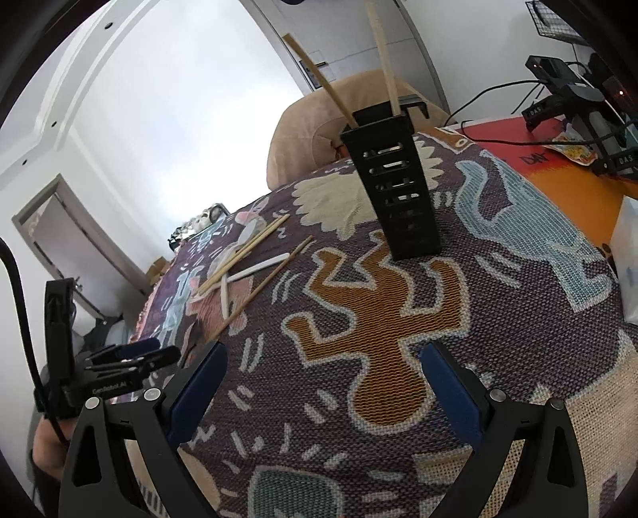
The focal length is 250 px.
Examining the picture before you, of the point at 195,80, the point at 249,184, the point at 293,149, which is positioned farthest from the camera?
the point at 249,184

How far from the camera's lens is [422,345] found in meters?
0.15

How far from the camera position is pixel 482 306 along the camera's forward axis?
14.7 centimetres

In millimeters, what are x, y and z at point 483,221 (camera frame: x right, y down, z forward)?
(151, -50, 193)

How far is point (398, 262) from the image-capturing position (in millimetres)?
215

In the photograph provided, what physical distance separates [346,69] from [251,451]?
69.30 inches

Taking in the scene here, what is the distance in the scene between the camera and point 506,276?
14.9 cm

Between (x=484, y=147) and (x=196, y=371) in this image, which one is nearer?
(x=196, y=371)

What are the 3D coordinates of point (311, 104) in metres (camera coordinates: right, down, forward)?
(-0.033, -0.495, 0.594)

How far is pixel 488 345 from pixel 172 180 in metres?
2.26

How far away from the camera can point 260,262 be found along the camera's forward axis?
1.087 feet

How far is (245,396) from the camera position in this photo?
0.624 feet

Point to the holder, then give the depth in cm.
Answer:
(398, 191), 16.5 cm

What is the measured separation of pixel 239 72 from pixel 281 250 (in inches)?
63.32

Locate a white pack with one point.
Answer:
(627, 255)

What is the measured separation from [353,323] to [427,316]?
6.0 cm

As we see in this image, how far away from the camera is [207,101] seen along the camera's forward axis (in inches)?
49.71

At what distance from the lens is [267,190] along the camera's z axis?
5.960 ft

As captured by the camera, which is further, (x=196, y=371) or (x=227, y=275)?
(x=227, y=275)
